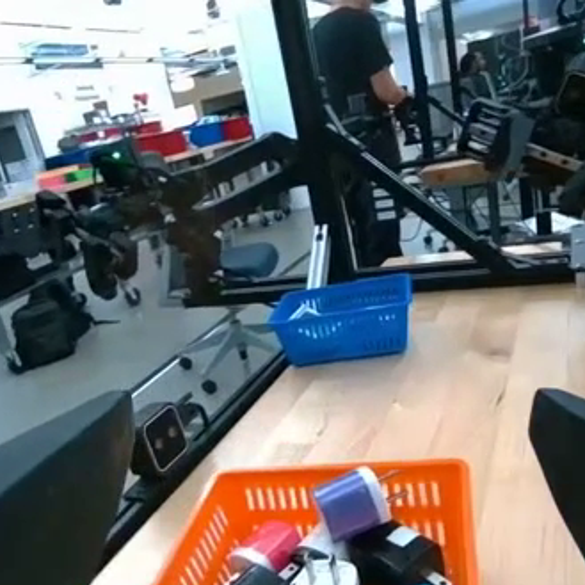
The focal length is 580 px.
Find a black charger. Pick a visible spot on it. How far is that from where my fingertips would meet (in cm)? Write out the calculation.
Where the fingertips would meet: at (342, 414), depth ≈ 10.9 cm
Black charger: at (397, 557), depth ≈ 28.7 cm
Ahead = object depth − fingertip depth = 28.7 − 10.9 = 17.8 cm
Right of the fingertips ≈ 4.5 cm
Down from the fingertips ≈ 10.1 cm
Straight-line distance = √(ahead² + right² + down²) = √(17.8² + 4.5² + 10.1²) = 21.0 cm
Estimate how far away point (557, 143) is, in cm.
52.3
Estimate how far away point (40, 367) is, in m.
3.50
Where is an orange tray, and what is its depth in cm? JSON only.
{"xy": [255, 496], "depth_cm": 34.5}
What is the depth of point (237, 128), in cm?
525.2
